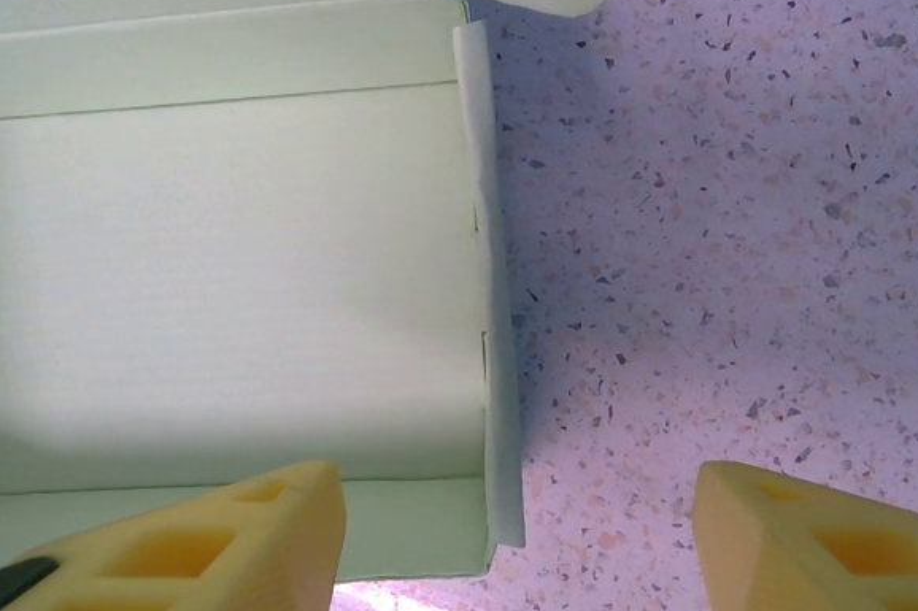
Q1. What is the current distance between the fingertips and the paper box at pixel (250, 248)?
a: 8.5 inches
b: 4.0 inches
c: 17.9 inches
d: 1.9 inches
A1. b

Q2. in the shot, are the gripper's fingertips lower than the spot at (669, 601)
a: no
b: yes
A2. a

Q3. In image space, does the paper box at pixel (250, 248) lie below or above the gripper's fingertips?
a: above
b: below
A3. a

